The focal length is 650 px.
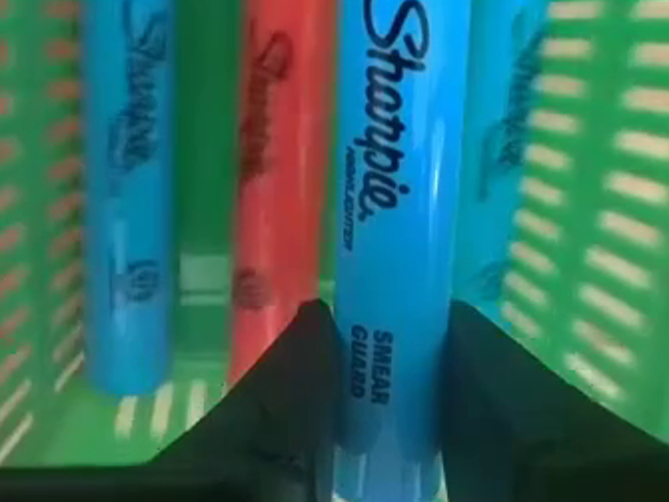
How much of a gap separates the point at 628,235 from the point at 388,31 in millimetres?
56

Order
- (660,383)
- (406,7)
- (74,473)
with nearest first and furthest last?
1. (74,473)
2. (406,7)
3. (660,383)

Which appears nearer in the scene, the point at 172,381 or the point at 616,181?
the point at 616,181

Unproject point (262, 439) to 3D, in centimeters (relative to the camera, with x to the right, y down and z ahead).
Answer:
(-0.7, 1.8, 6.2)

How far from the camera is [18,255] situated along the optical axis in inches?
4.16

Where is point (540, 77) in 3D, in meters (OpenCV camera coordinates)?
(0.040, -0.034, 0.126)

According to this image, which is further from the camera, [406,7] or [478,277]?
[478,277]

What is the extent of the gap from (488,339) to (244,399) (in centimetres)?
3.6

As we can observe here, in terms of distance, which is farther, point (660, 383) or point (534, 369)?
point (660, 383)

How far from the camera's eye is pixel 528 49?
122mm

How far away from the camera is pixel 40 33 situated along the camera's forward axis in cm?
10.5

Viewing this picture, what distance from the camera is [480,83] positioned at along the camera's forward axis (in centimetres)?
12.3

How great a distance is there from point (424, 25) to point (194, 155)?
0.07 metres

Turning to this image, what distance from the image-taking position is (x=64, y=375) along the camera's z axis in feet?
0.42

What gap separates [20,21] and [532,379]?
0.301 ft

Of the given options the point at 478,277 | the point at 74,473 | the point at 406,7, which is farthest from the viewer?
the point at 478,277

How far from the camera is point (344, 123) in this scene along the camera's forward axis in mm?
84

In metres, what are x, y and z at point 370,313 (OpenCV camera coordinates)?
(0.005, 0.008, 0.087)

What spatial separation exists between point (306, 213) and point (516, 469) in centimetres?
6.8

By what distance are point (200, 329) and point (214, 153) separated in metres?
0.04

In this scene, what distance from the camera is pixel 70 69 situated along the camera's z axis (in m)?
0.12

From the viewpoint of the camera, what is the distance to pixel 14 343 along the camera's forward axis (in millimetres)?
108

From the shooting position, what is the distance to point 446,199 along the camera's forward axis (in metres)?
0.08
